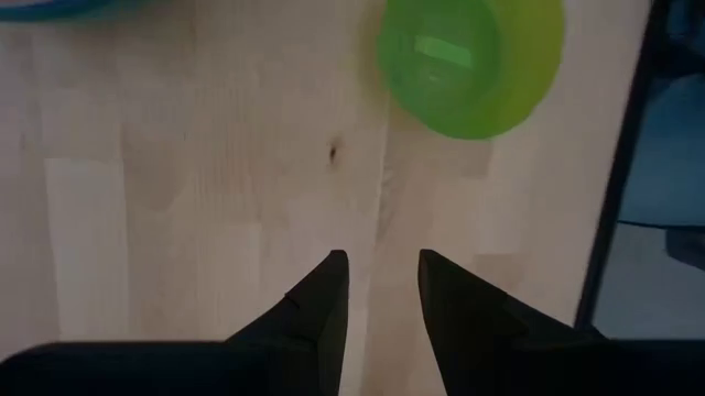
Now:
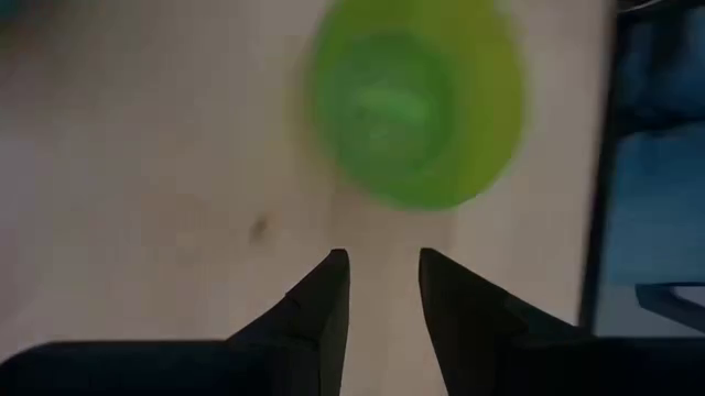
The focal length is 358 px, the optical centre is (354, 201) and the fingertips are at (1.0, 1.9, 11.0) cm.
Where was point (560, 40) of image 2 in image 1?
out of view
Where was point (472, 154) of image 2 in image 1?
[510, 94]
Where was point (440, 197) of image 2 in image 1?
[480, 130]
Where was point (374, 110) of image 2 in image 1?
[426, 55]
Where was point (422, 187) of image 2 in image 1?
[465, 122]
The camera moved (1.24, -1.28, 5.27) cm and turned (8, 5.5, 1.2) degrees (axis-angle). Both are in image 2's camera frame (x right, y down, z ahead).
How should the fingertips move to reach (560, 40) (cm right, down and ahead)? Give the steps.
Same point in image 1: out of view, so can't triangulate
Estimated depth ≈ 25.2 cm
Right of the camera ≈ 14.6 cm
Down from the camera ≈ -11.5 cm
Offset = (right, down, depth) - fingertips = (14.6, -11.5, 25.2) - (1.0, 1.9, 11.0) = (13.6, -13.4, 14.2) cm
Between the fingers? no
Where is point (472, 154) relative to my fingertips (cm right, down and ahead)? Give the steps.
Same point in image 1: (510, 94)
Lens distortion: small
With the camera's turn undone = (510, 94) rotated by (-8, -5.5, -1.2) degrees = (465, 147)
Parallax in x = 465 - 472 = -7 px, too small to triangulate
Estimated depth ≈ 21.8 cm
Right of the camera = (x - centre x) * depth / focal length = (472 - 354) * 21.8 / 358 = 7.2 cm
Down from the camera = (y - centre y) * depth / focal length = (154 - 201) * 21.8 / 358 = -2.9 cm
Offset = (right, down, depth) - fingertips = (7.2, -2.9, 21.8) - (1.0, 1.9, 11.0) = (6.2, -4.8, 10.8) cm
Between the fingers? no
